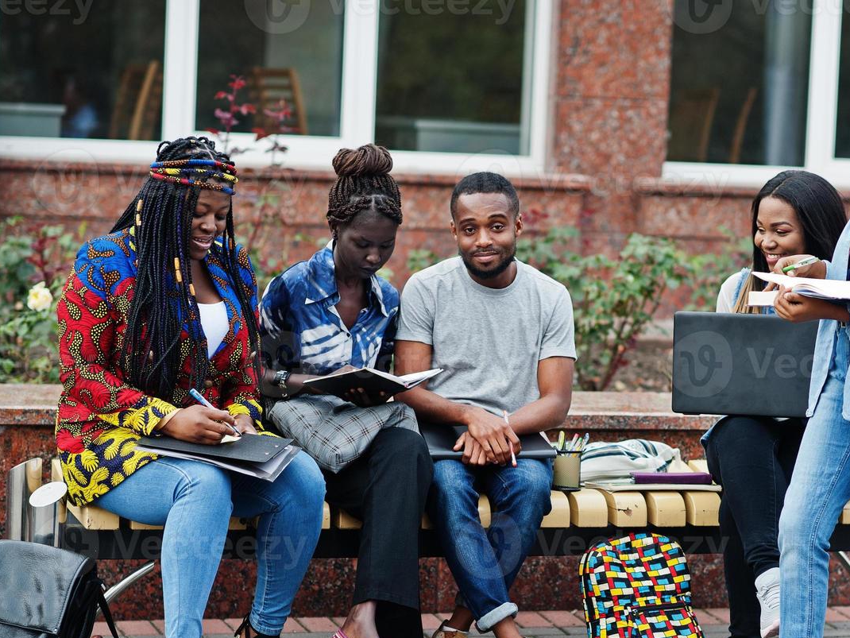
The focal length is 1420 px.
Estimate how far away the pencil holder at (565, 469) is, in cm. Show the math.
Opposite edges: (567, 453), (567, 490)
Real size ≈ 12.5 cm
Size in pixels = 490 − 453 = 37 px
Depth = focal length × real size / size in pixels = 1420 × 12.5 / 37 = 479.7 cm
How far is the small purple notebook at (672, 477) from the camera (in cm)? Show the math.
Opposite edges: (632, 478), (712, 478)
Real size ≈ 27.2 cm
Size in pixels = 712 − 632 = 80 px
Depth = focal length × real size / size in pixels = 1420 × 27.2 / 80 = 482.8 cm
